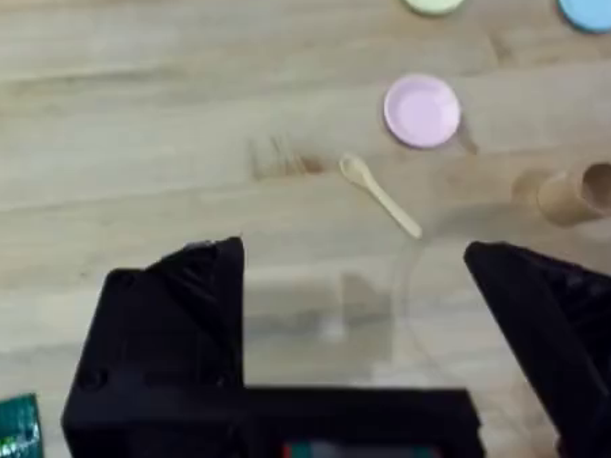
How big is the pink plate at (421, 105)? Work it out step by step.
Physical span ≈ 7.9 cm
Edge pixels: (384, 111), (460, 111)
Span in pixels = 460 - 384 = 76 px
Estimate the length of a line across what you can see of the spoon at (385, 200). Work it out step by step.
Physical span ≈ 11.2 cm
Edge pixels: (342, 157), (421, 236)
Span in pixels = √((421 - 342)² + (236 - 157)²) = 112 px
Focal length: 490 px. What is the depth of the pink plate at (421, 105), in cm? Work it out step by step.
Distance from the camera = focal length · physical span / span in pixels = 490 · 7.9 / 76 = 50.9 cm
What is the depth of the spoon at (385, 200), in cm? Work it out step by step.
Distance from the camera = focal length · physical span / span in pixels = 490 · 11.2 / 112 = 49.0 cm
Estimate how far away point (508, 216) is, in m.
0.51
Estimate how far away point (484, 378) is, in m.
0.48
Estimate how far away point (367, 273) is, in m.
0.49
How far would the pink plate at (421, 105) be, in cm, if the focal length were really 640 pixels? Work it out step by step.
Distance from the camera = focal length · physical span / span in pixels = 640 · 7.9 / 76 = 66.5 cm
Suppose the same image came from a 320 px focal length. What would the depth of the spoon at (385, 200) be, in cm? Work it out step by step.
Distance from the camera = focal length · physical span / span in pixels = 320 · 11.2 / 112 = 32.0 cm
